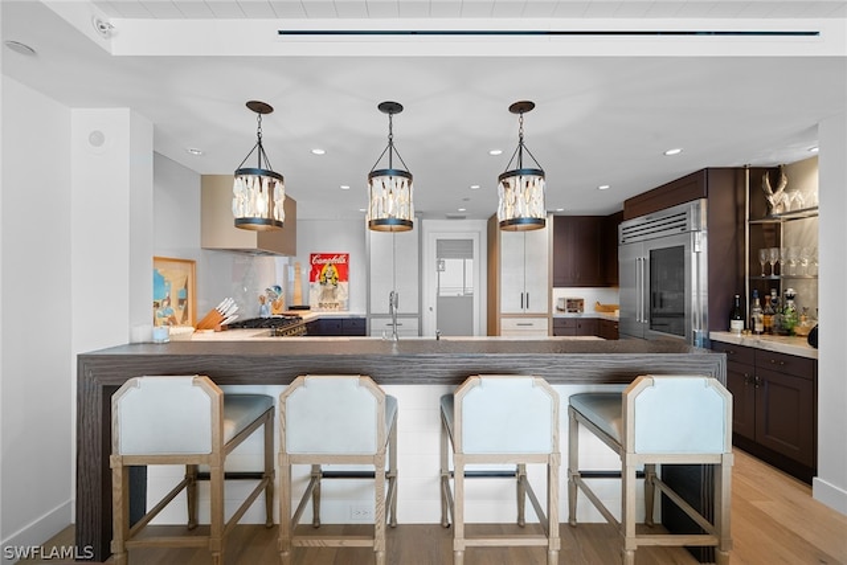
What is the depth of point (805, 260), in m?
3.06
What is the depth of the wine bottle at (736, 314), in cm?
335.8
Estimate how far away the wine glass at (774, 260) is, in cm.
321.3
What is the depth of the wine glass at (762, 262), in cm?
328.3
